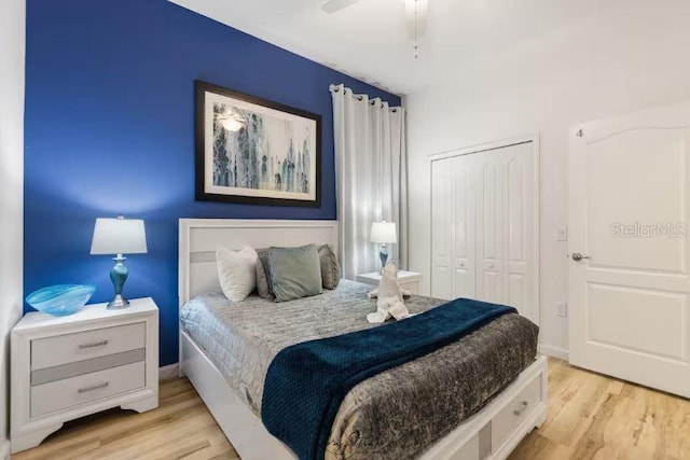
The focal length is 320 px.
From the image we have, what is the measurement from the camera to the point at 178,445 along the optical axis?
1716 millimetres

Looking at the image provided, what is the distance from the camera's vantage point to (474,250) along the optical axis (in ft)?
11.5

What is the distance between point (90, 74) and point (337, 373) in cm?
254

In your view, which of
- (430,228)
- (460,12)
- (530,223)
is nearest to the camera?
(460,12)

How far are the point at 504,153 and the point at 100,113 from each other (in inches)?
136

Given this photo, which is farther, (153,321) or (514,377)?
(153,321)

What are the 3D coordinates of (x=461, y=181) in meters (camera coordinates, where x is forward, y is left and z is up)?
(3.59, -1.30, 0.54)

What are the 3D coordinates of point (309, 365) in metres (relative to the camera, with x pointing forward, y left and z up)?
(1.21, 0.13, -0.51)

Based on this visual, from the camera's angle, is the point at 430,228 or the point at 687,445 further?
the point at 430,228

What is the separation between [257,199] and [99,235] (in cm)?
123

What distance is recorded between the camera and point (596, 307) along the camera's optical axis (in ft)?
8.61

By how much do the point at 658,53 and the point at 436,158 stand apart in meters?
1.96

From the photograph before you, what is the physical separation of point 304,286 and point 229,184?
1119 millimetres

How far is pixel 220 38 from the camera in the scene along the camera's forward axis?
2727 millimetres

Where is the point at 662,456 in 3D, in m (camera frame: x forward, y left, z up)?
(1.64, -1.62, -1.16)

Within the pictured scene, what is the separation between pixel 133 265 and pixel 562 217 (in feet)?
11.6

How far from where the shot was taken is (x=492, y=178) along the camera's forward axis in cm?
334

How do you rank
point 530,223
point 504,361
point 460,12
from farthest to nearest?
point 530,223 → point 460,12 → point 504,361

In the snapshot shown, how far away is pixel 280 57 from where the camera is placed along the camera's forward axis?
3.09 meters

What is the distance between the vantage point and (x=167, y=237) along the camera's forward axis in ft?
8.14

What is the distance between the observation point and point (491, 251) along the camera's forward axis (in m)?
3.36

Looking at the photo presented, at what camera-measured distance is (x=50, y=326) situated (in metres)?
1.73

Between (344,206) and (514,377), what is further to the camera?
(344,206)
